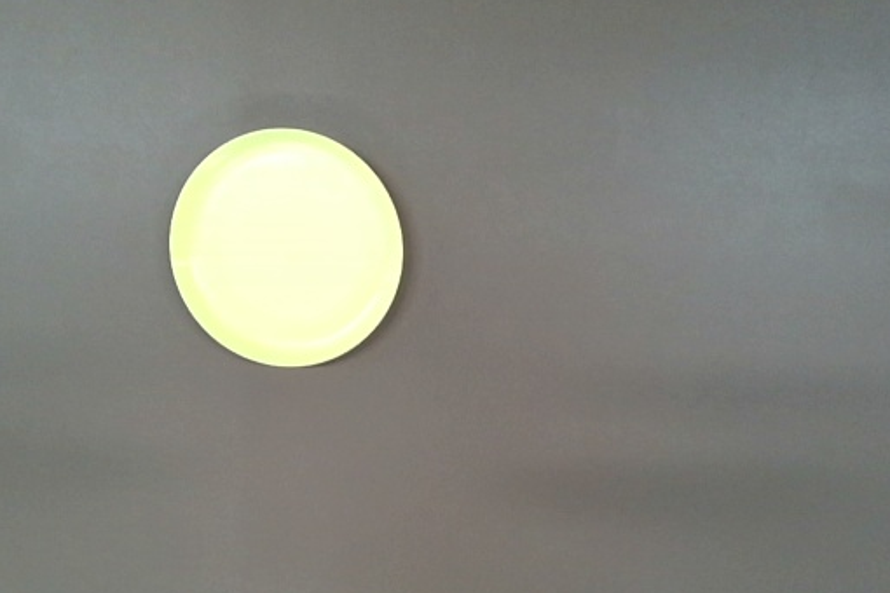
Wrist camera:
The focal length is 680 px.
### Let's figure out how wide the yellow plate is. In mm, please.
185

